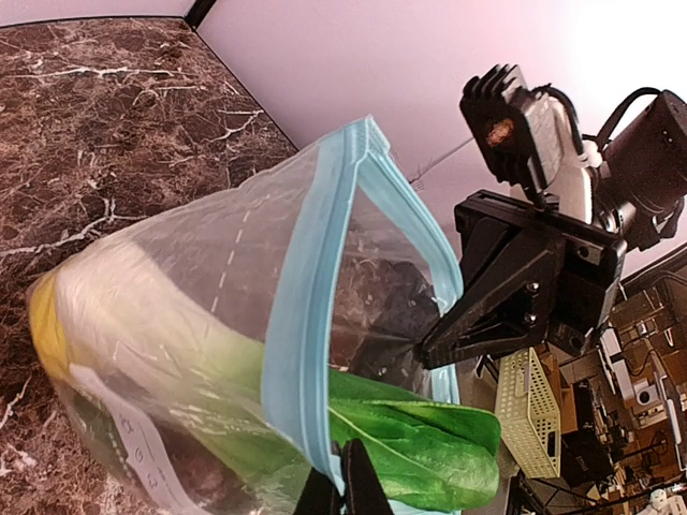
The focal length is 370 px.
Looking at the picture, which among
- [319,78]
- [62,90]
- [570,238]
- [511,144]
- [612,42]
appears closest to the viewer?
[511,144]

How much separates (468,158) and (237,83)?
1.503 feet

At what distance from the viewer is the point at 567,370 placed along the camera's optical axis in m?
3.52

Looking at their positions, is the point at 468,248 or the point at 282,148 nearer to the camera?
the point at 468,248

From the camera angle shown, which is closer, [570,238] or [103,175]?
[570,238]

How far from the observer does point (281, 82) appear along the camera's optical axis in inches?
27.09

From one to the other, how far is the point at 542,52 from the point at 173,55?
0.64 meters

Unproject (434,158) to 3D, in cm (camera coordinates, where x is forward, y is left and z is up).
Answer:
(64.9, -18.5, 18.6)

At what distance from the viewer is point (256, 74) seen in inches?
27.59

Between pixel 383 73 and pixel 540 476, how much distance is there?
0.96 metres

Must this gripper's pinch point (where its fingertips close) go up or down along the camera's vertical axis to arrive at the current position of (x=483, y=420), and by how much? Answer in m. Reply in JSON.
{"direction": "down", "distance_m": 0.019}

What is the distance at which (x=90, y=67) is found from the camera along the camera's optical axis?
40.0cm

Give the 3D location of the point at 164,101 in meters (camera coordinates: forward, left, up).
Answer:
(0.481, 0.256, 0.238)

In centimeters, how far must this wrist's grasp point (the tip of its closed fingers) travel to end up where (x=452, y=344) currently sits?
8.6

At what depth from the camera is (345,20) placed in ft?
1.93

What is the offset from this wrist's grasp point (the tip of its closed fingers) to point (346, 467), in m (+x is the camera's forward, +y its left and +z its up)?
(-0.017, 0.000, 0.006)

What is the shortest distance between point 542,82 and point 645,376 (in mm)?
621

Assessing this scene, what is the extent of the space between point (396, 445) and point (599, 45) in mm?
671

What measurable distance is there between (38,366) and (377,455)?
28.4 cm

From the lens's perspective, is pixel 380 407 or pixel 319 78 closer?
pixel 380 407

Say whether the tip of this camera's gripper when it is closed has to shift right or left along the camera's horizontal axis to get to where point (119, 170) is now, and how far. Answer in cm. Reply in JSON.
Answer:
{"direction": "left", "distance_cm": 25.7}

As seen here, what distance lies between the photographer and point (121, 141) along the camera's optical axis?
1.298 feet

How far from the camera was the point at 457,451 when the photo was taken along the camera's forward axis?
14.1 cm

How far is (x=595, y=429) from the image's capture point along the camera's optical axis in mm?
2526

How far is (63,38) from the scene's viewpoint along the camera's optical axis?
380 millimetres

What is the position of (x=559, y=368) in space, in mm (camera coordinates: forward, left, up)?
(3339, -2433, -1184)

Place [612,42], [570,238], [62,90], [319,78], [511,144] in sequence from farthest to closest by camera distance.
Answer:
[319,78] → [612,42] → [62,90] → [570,238] → [511,144]
